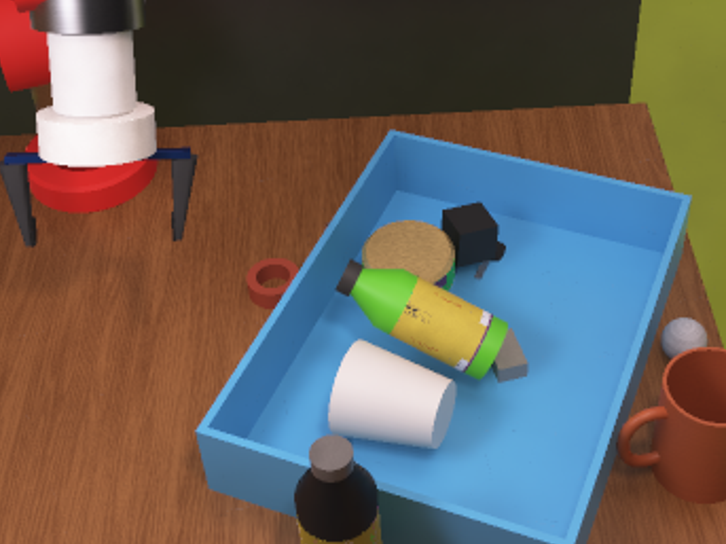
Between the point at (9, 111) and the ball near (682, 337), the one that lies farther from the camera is the point at (9, 111).
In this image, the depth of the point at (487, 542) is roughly 89.4 cm.
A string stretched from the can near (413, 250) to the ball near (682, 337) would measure 24.9 cm.
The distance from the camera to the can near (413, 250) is 110.8 cm.
